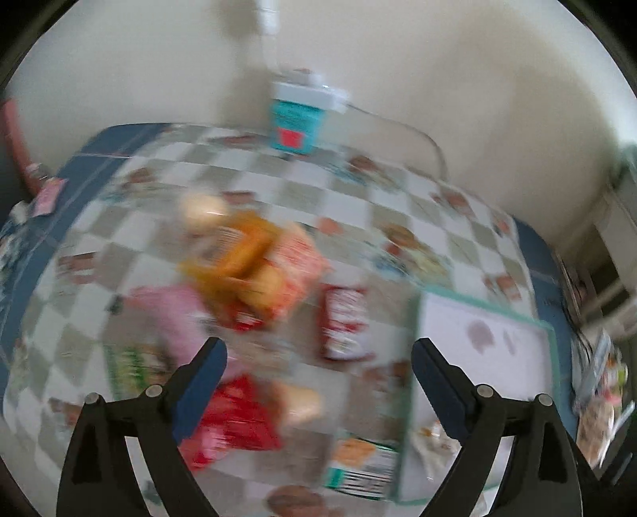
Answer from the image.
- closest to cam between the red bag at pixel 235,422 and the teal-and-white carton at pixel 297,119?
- The red bag is closest.
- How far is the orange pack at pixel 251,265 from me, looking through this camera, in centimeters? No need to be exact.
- The camera is 23 centimeters from the orange pack at pixel 251,265.
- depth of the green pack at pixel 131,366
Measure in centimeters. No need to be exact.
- That's 16 centimeters.
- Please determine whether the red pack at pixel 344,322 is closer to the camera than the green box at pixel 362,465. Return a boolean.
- false
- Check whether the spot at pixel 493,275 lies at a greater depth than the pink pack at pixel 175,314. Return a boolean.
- true
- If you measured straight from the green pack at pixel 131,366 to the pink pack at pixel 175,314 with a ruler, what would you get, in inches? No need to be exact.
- Somewhere around 3 inches.
